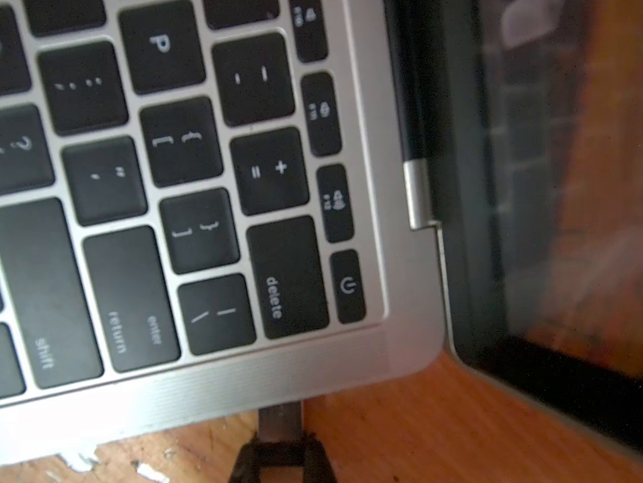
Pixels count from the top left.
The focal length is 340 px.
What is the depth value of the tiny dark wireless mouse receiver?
Maybe 9.1 cm.
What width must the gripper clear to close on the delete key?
Somewhere near 1.6 cm.
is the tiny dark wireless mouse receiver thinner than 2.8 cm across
yes
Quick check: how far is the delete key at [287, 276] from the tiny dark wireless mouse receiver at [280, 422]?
Looks like 3.8 cm.
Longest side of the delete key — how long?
Somewhere around 2.6 cm.
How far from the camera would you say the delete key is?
Somewhere near 8.2 cm.
